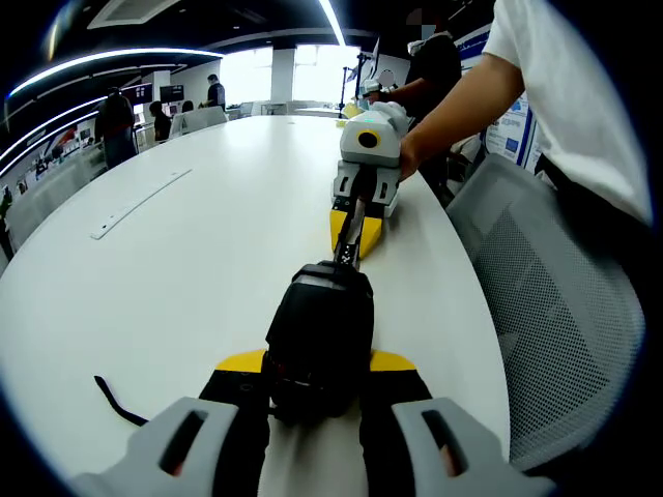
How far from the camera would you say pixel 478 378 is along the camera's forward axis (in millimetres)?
133

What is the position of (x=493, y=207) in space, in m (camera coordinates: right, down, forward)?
(0.262, -0.071, 0.258)

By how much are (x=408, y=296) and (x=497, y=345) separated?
0.117 metres

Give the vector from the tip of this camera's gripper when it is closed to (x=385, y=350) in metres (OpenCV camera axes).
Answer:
(0.046, 0.020, 0.044)

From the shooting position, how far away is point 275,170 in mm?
438

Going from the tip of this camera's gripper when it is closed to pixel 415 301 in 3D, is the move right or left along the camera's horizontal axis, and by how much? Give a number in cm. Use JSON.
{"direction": "right", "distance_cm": 8.7}

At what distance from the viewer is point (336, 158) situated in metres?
0.544

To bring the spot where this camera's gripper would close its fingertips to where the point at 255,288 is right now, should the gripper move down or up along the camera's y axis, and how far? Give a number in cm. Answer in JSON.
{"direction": "up", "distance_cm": 2.6}

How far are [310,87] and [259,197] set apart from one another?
5537mm

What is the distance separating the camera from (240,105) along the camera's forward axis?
13.914 feet

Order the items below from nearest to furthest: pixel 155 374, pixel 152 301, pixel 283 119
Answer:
pixel 155 374 → pixel 152 301 → pixel 283 119

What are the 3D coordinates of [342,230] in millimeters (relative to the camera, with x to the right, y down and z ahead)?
(20, -26, 244)

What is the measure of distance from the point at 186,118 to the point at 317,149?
1295 mm

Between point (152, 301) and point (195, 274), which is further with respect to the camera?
point (195, 274)

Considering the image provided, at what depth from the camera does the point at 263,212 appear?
0.299 m

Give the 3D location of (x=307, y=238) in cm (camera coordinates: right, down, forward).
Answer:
(-2.1, -1.7, 26.0)

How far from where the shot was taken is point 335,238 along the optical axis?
0.237 m

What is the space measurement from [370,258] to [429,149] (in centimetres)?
23.4

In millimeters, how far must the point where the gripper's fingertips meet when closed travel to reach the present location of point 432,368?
97

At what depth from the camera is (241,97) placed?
14.389ft

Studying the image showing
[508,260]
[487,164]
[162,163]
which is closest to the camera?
[508,260]

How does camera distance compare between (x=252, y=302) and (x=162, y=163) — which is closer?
(x=252, y=302)

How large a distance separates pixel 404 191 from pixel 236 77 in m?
6.214

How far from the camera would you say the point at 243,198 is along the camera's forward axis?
12.98 inches

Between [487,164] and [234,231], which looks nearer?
[234,231]

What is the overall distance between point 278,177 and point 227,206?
0.139 m

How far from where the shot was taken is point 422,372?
143mm
